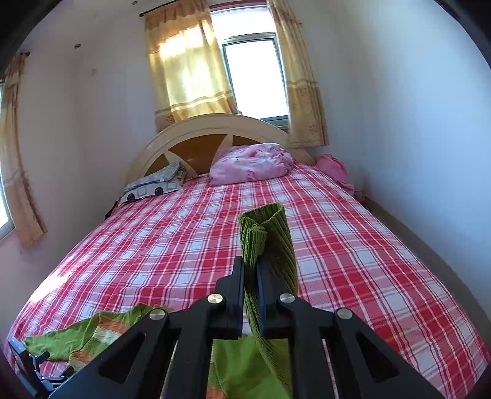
**Which one is more in the foreground, the wooden headboard at pixel 191,141 or the pink pillow at pixel 264,161?**
The pink pillow

**Next: overall length of the pink pillow at pixel 264,161.**
0.60 meters

**Measure the wooden headboard at pixel 191,141 to the pink pillow at pixel 264,161, straight line.**
0.74 meters

